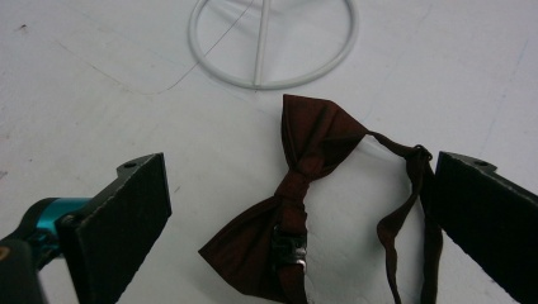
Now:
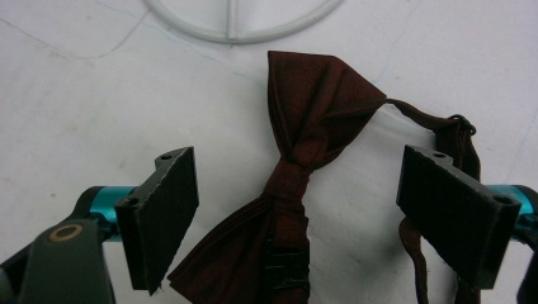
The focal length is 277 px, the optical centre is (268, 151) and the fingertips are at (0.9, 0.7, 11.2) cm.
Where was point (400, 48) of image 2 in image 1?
[381, 98]
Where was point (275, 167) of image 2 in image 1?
[284, 177]
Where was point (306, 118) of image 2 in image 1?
[308, 142]
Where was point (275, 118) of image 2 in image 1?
[286, 141]
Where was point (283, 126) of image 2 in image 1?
[292, 146]
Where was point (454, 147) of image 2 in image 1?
[417, 168]
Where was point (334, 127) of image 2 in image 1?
[329, 151]
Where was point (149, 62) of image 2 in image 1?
[193, 99]
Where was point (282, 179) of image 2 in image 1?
[289, 183]
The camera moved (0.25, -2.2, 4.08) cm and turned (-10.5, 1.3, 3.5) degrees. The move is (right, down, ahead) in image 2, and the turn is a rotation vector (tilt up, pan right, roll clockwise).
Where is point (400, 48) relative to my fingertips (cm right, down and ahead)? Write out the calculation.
In image 1: (381, 98)
Lens distortion: small
Without the rotation = (381, 98) rotated by (10.5, -1.3, -3.5) degrees = (375, 36)
Disparity in x = 375 - 400 = -25 px
Pixels from centre = 375 - 268 = 107 px
Depth = (focal length × move right - pixels from centre × move ahead) / disparity = (277 × 0.25 - 107 × 4.08) / (-25) = (69.25 - 436.56) / (-25) = -367.31 / (-25) = 14.7 cm
Right of the camera = (x - centre x) × depth / focal length = (400 - 268) × 14.7 / 277 = 7.0 cm
Down from the camera = (y - centre y) × depth / focal length = (48 - 151) × 14.7 / 277 = -5.5 cm
From the fingertips = (right, down, depth) - fingertips = (7.0, -5.5, 14.7) - (0.9, 0.7, 11.2) = (6.1, -6.2, 3.5) cm
Between the fingers? no
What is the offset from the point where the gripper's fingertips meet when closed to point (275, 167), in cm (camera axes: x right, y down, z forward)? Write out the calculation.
In image 1: (284, 177)
Lens distortion: small
Without the rotation = (284, 177) rotated by (10.5, -1.3, -3.5) degrees = (278, 125)
Disparity in y = 125 - 167 = -42 px
Pixels from centre = 125 - 151 = -26 px
Depth = (focal length × move down - pixels from centre × move ahead) / disparity = (277 × (-2.2) - (-26) × 4.08) / (-42) = (-609.4 - (-106.08)) / (-42) = -503.32 / (-42) = 12.0 cm
Right of the camera = (x - centre x) × depth / focal length = (275 - 268) × 12.0 / 277 = 0.3 cm
Down from the camera = (y - centre y) × depth / focal length = (167 - 151) × 12.0 / 277 = 0.7 cm
From the fingertips = (right, down, depth) - fingertips = (0.3, 0.7, 12.0) - (0.9, 0.7, 11.2) = (-0.6, 0.0, 0.8) cm
Between the fingers? maybe
